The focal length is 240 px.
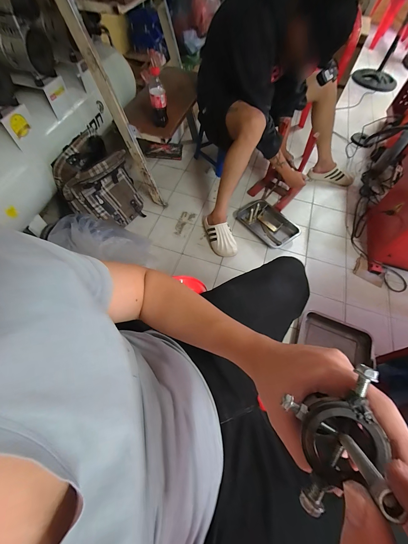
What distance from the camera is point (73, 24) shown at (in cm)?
67.3

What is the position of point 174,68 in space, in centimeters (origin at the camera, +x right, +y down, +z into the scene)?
(-14.8, -103.2, 122.3)

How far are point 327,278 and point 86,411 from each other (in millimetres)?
1172

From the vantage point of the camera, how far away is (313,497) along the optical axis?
0.155m

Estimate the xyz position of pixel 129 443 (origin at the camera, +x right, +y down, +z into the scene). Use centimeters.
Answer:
(-6.0, 13.9, 19.4)

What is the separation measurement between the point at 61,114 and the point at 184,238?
0.698m

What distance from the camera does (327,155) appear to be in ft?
4.398

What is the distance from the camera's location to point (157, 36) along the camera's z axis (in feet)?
5.226

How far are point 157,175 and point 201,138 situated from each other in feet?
1.123

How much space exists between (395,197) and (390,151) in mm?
518

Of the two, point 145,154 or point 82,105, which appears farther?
point 145,154

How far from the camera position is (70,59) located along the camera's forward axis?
2.958 ft

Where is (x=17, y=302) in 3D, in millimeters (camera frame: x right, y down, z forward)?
(-141, 23, 181)

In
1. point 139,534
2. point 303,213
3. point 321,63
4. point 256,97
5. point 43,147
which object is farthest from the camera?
point 303,213

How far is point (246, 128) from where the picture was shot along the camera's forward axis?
2.952 feet

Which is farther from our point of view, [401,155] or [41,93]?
[401,155]

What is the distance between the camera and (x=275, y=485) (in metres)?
0.345

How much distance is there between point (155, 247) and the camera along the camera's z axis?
113.8 centimetres

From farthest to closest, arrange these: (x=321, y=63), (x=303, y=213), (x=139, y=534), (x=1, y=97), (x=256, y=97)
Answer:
(x=303, y=213)
(x=256, y=97)
(x=321, y=63)
(x=1, y=97)
(x=139, y=534)

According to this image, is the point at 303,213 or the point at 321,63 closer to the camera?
the point at 321,63

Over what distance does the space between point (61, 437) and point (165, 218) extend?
1.171m

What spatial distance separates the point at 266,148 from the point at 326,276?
0.654 meters

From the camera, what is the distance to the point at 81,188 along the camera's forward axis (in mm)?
978
